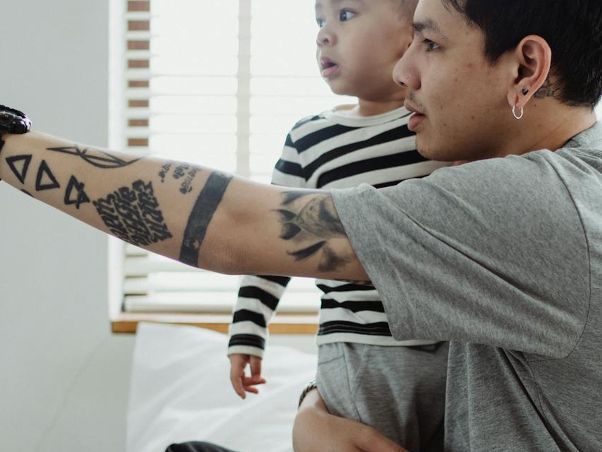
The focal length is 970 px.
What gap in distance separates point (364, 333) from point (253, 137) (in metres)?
1.09

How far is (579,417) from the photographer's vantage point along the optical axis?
0.95 meters

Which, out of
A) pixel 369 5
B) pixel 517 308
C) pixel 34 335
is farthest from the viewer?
pixel 34 335

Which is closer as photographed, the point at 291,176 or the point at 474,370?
the point at 474,370

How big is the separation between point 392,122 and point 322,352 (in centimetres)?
32

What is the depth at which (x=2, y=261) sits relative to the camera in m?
2.09

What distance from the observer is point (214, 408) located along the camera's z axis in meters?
1.90

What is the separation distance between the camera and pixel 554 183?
91 cm

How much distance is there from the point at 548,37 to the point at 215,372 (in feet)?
3.75

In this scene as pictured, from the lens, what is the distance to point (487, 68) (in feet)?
3.38

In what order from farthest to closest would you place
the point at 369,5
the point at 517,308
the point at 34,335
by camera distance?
1. the point at 34,335
2. the point at 369,5
3. the point at 517,308

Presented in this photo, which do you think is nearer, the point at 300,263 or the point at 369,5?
the point at 300,263

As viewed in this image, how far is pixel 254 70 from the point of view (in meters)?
2.21

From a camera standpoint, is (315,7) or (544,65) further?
(315,7)

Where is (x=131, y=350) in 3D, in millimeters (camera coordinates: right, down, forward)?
(-366, 269, 2098)

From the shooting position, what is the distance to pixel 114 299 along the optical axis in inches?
85.2

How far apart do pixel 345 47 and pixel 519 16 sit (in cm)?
35

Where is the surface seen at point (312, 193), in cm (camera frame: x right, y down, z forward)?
(1, -3, 95)

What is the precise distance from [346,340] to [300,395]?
0.61m

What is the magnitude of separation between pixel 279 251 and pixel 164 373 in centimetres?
112

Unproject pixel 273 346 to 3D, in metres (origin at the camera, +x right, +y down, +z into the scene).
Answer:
(-0.06, 0.26, 2.05)

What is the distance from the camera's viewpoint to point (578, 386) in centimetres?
95

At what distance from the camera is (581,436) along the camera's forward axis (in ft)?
3.14
